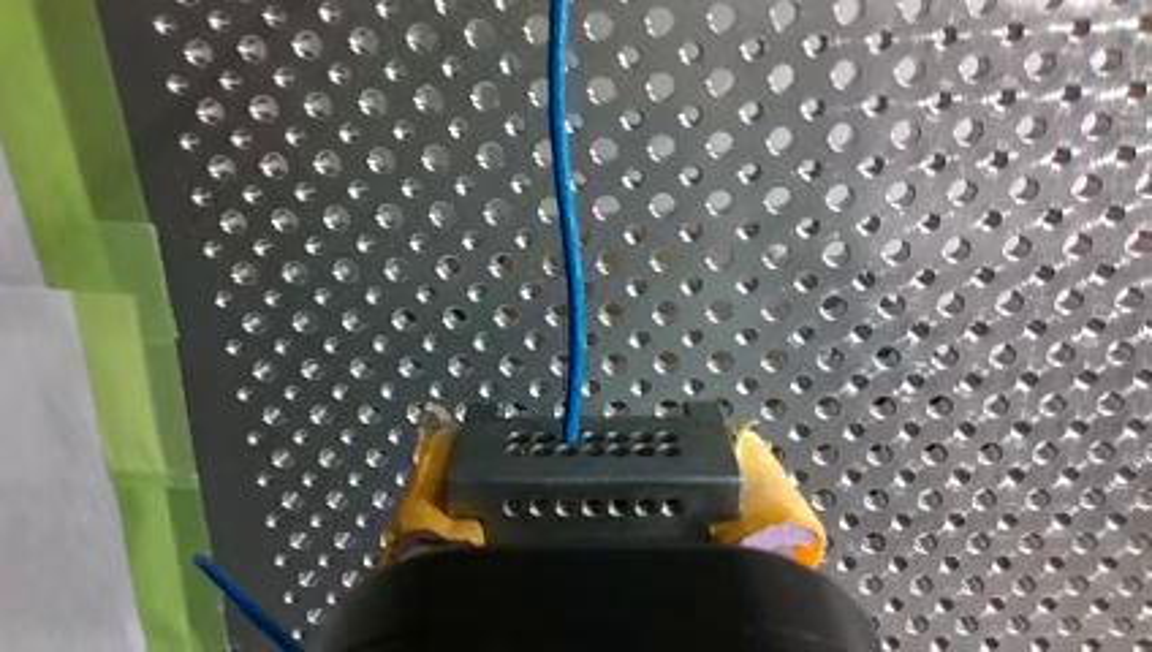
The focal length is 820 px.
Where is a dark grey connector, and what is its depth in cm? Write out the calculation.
Position in the image: (593, 476)
Edge pixels: (446, 479), (737, 472)
Size in pixels = √((737 − 446)² + (479 − 472)²) = 291 px
Actual size ≈ 4.1 cm
Depth = focal length × actual size / size in pixels = 820 × 4.1 / 291 = 11.6 cm
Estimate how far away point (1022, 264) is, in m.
0.285
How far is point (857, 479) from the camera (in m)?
0.323
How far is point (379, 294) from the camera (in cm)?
31.5
